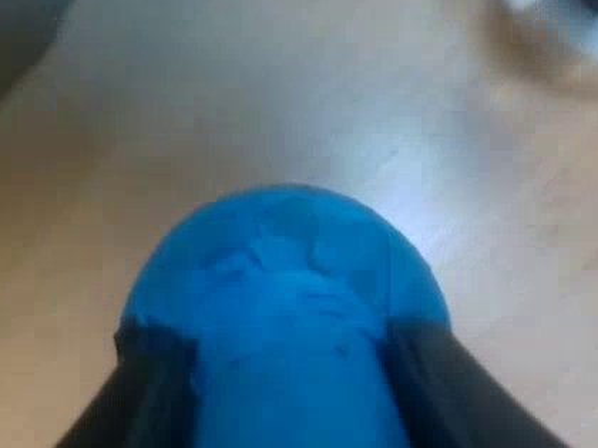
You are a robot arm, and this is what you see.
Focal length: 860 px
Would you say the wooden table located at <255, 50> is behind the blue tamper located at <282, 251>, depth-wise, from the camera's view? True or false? True.
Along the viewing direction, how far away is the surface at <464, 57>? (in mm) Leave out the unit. 237
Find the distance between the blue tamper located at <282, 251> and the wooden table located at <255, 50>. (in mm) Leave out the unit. 124
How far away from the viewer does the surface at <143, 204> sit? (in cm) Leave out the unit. 22.6
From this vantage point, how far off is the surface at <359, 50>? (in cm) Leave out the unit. 23.4
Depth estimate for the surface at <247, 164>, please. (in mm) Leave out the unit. 229
